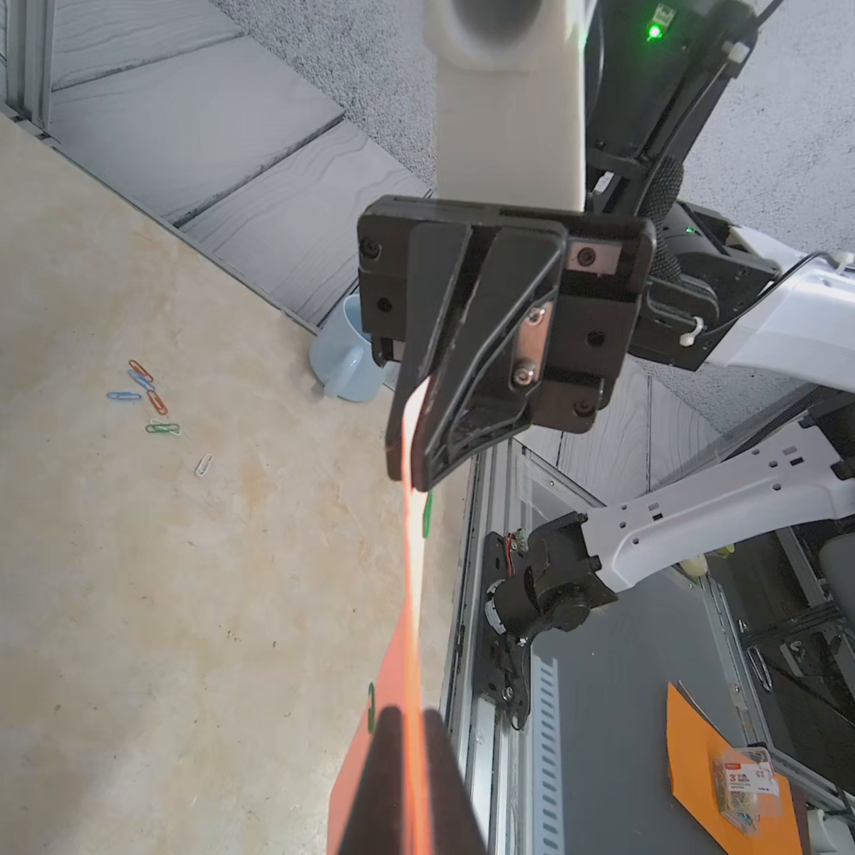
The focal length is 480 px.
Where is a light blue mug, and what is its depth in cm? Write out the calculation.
Position in the image: (348, 372)
Endpoints: (329, 314), (357, 401)
Size in pixels = sqrt((357 - 329)**2 + (401 - 314)**2) = 91 px
Actual size ~ 10.6 cm
Distance from the camera = focal length * actual size / size in pixels = 480 * 10.6 / 91 = 55.9 cm
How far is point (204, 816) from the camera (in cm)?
30.8
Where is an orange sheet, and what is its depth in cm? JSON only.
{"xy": [695, 740], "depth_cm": 62.6}
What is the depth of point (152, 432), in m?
0.432
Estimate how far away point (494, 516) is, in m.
0.641
